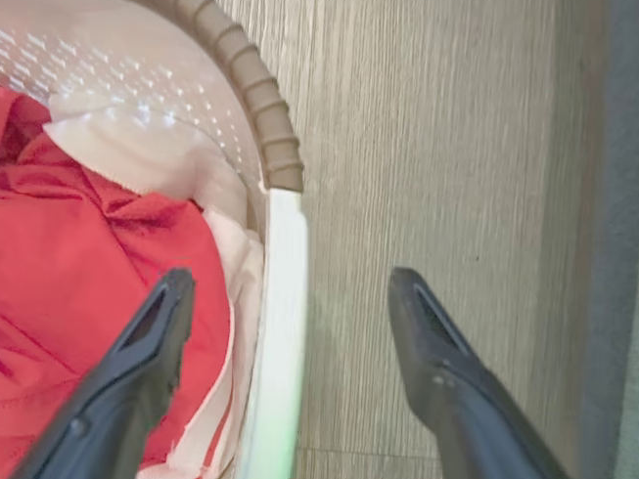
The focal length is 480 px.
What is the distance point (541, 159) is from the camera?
11.03 inches

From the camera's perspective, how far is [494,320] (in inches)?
11.11

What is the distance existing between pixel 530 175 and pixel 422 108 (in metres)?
0.072

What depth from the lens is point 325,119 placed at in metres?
0.285

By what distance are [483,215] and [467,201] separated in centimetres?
1.2

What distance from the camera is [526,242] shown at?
280 mm

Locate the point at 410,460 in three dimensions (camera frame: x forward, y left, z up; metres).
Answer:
(0.283, -0.050, -0.123)

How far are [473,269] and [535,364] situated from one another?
2.46 inches

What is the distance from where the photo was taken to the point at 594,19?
280 mm

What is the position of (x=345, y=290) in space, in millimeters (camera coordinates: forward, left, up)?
(284, -15, -29)

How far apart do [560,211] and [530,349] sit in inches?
3.10

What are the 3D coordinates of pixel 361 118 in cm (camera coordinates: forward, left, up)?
(28.4, -2.5, 7.2)

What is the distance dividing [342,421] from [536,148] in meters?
0.191

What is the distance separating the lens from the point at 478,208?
0.925 ft

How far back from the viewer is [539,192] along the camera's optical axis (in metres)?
0.280

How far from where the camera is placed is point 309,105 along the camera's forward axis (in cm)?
28.5

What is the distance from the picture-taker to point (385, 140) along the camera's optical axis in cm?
28.3

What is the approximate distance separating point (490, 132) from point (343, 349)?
151mm
